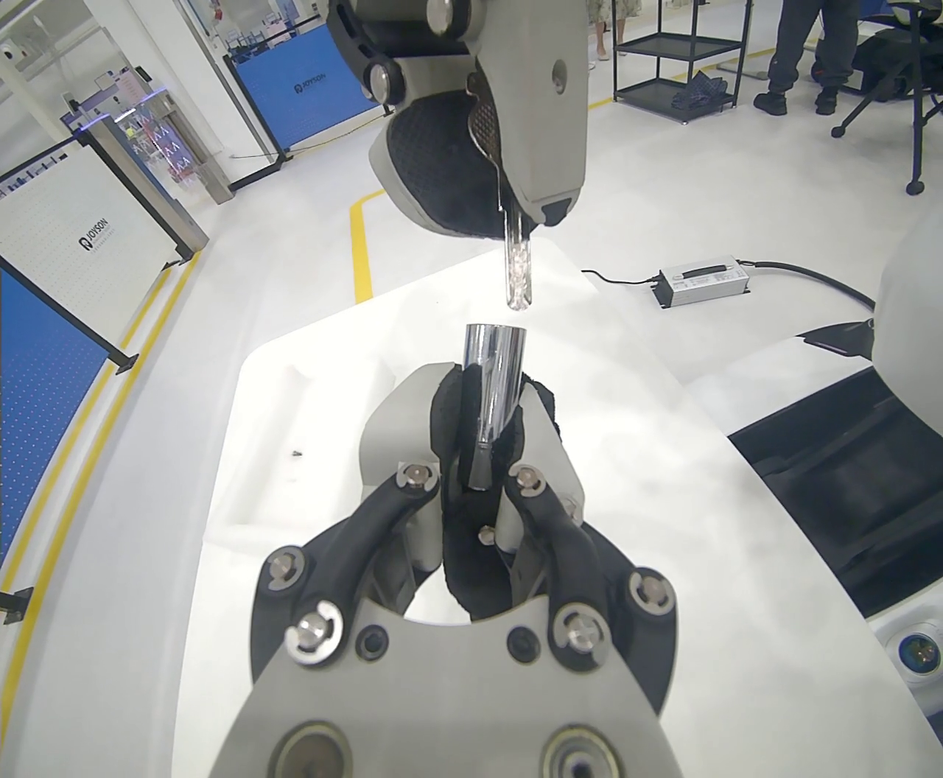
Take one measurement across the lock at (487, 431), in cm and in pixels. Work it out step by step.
True size: about 5.0 cm
Edge pixels: (483, 490), (496, 325)
Size in pixels = sqrt((496 - 483)^2 + (490 - 325)^2) = 166 px
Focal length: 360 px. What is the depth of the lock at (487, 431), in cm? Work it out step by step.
Depth = focal length * true size / size in pixels = 360 * 5.0 / 166 = 10.8 cm
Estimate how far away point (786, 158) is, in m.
1.559
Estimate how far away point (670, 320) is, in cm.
120.1
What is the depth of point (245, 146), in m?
3.974
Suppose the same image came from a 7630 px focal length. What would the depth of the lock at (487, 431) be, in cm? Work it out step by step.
Depth = focal length * true size / size in pixels = 7630 * 5.0 / 166 = 229.8 cm
